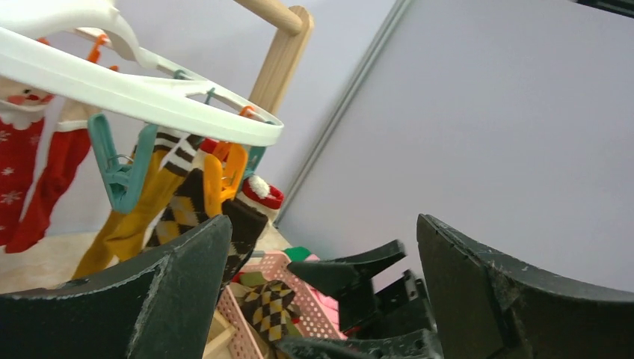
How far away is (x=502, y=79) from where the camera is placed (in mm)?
800

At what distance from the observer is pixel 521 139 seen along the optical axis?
0.77 m

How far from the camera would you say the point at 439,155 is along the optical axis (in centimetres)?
88.1

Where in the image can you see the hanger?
(134, 93)

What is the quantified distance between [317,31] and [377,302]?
0.70 metres

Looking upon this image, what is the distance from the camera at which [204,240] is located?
4.58 inches

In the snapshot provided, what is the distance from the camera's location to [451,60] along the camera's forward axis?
0.87 metres

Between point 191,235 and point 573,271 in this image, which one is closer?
point 191,235

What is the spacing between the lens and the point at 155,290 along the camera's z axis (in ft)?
0.27

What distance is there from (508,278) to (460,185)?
0.83m

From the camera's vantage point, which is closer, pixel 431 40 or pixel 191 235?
pixel 191 235

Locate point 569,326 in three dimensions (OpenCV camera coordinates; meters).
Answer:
(0.044, 0.026, 0.057)

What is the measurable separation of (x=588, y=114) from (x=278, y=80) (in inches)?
27.04

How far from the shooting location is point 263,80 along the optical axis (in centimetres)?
48.6

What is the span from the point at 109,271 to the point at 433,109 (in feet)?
3.01

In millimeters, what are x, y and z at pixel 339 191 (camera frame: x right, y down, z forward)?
(57, 37, 1053)

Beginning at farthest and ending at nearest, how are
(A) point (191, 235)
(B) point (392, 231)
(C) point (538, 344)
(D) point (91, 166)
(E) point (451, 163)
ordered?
(B) point (392, 231), (E) point (451, 163), (D) point (91, 166), (A) point (191, 235), (C) point (538, 344)

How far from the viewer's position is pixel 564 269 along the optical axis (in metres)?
0.72
